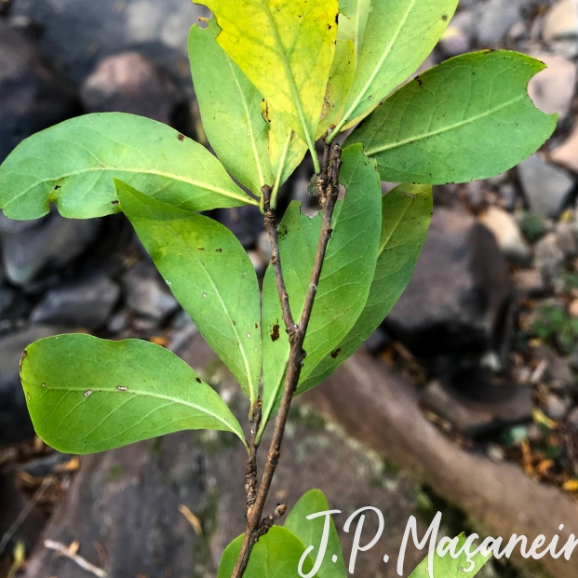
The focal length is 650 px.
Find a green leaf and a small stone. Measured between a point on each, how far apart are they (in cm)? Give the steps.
Green leaf: pixel (333, 276), depth ~ 20.0 cm
Small stone: pixel (38, 243), depth ~ 60.1 cm
Gap across the image ~ 25.5 cm
Depth gap = 60.1 - 20.0 = 40.1 cm
Distance = sqrt(gap across the image**2 + depth gap**2) = sqrt(25.5**2 + 40.1**2) = 47.5 cm
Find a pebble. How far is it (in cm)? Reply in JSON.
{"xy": [570, 25], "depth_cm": 64.6}
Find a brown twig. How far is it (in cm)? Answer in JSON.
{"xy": [291, 369], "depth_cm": 18.7}
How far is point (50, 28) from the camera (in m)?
0.803
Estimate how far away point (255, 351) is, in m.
0.209
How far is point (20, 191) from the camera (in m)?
0.202
